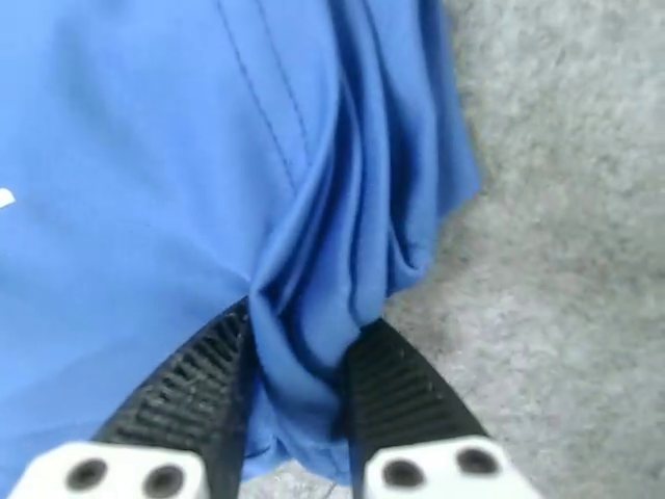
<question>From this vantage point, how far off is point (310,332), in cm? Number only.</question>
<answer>11.3</answer>
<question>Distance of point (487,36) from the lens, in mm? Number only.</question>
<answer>98</answer>
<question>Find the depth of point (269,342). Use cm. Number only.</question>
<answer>11.2</answer>
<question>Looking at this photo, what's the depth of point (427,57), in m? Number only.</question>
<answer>0.096</answer>
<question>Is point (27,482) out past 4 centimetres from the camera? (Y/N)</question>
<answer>Y</answer>
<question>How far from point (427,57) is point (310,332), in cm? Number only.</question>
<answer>6.6</answer>
